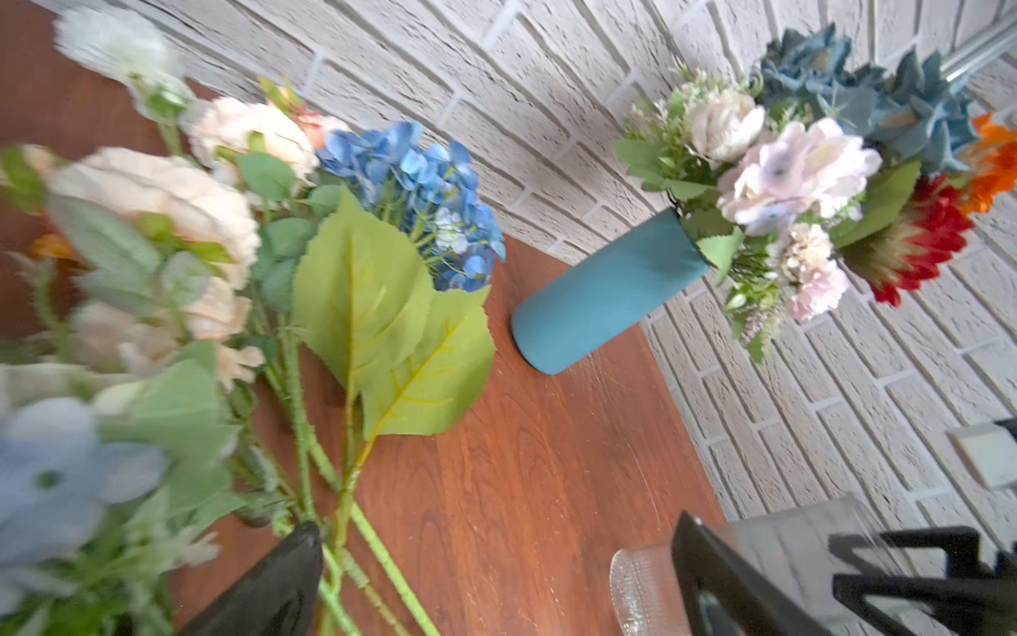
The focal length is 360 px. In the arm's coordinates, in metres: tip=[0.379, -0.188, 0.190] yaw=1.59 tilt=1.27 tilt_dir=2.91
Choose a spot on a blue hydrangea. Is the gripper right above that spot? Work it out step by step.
Blue hydrangea: at (418, 186)
Going straight down, the gripper lands at: (292, 607)
Offset right in the picture ~ -0.019 m, ignoring height (the point only appears right of the landing spot because of the viewpoint)
Offset up in the picture ~ 0.272 m
Picture right, in the arm's axes = (cos(yaw), sin(yaw)) = (cos(1.59), sin(1.59)) = (-0.019, 1.000)
Picture up, in the arm's axes = (-sin(yaw), cos(yaw)) = (-1.000, -0.019)
Move = offset right * picture right + offset up * picture up = -0.019 * (-0.019, 1.000) + 0.272 * (-1.000, -0.019) = (-0.272, -0.024) m
Goal = tip + move = (0.379, -0.188) + (-0.272, -0.024) = (0.107, -0.212) m
Length of the move = sqrt((-0.272)**2 + (-0.024)**2) = 0.273 m
Lined up (within 0.02 m)? 0.273 >= 0.02, so no
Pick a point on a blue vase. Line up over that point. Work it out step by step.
Blue vase: at (601, 297)
Going straight down, the gripper lands at: (292, 607)
Offset right in the picture ~ 0.185 m
Offset up in the picture ~ 0.247 m
Picture right, in the arm's axes = (cos(yaw), sin(yaw)) = (cos(1.59), sin(1.59)) = (-0.019, 1.000)
Picture up, in the arm's axes = (-sin(yaw), cos(yaw)) = (-1.000, -0.019)
Move = offset right * picture right + offset up * picture up = 0.185 * (-0.019, 1.000) + 0.247 * (-1.000, -0.019) = (-0.251, 0.180) m
Goal = tip + move = (0.379, -0.188) + (-0.251, 0.180) = (0.128, -0.008) m
Length of the move = sqrt((-0.251)**2 + 0.180**2) = 0.309 m
Lined up before the move (within 0.02 m)? 0.309 >= 0.02, so no
